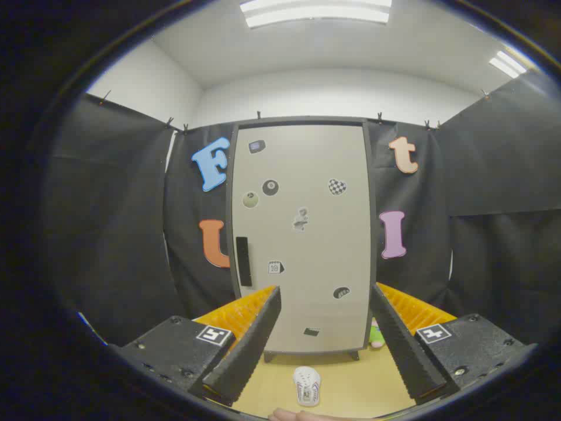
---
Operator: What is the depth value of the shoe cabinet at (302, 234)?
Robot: 0.483 m.
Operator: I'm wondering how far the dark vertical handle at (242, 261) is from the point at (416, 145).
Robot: Best guess: 1.288 m.
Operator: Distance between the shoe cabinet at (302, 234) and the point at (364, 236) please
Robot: Just about 0.163 m.
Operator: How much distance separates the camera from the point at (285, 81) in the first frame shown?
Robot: Close to 1.390 m.
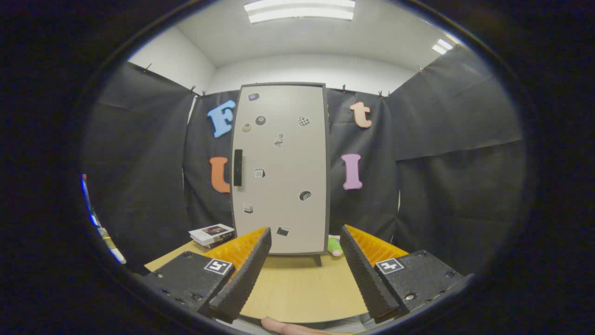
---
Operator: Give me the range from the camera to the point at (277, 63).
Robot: The depth is 1.259 m.
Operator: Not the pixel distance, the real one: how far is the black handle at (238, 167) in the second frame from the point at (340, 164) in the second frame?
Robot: ~0.781 m
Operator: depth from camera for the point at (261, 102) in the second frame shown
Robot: Estimated at 0.568 m.
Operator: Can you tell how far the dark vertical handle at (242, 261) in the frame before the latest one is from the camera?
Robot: Roughly 0.496 m.
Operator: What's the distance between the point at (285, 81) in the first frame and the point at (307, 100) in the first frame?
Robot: Estimated: 0.421 m.
